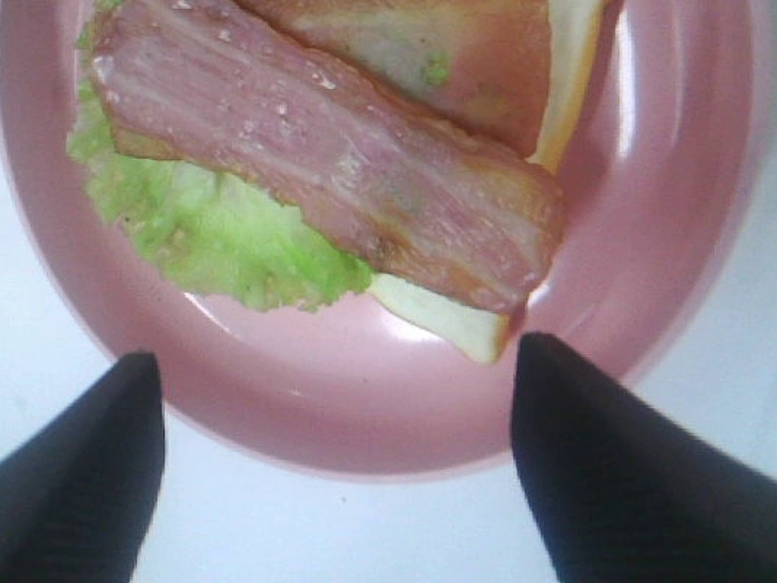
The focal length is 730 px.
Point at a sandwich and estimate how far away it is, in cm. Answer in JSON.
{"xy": [302, 131], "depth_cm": 19.1}
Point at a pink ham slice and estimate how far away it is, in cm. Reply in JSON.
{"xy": [198, 83], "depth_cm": 20.0}
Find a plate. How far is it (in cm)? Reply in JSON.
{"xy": [344, 389], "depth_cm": 22.6}
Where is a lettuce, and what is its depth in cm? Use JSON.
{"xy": [217, 236], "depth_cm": 21.4}
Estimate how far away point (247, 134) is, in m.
0.198
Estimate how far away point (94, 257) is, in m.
0.234
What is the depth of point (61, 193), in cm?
23.1
